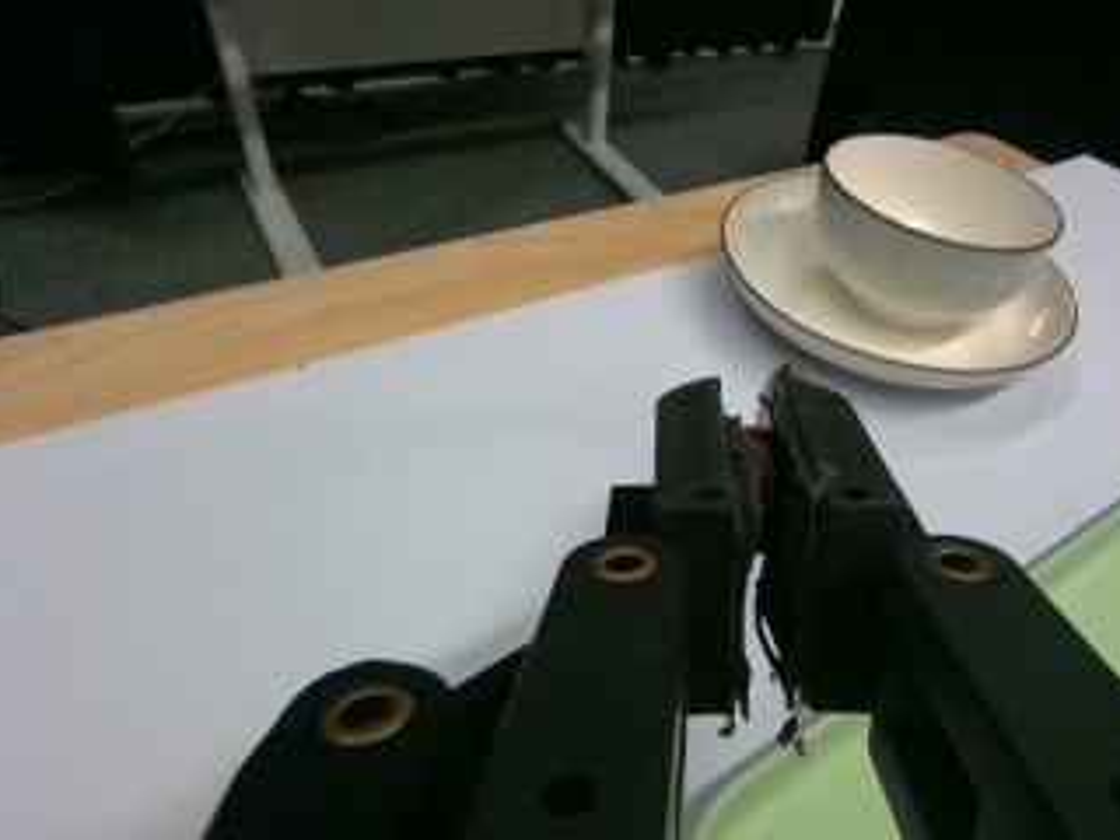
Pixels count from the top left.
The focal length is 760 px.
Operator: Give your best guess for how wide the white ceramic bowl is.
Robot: roughly 104mm
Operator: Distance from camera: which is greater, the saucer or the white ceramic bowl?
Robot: the saucer
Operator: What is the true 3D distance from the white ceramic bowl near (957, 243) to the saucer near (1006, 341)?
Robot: roughly 77mm
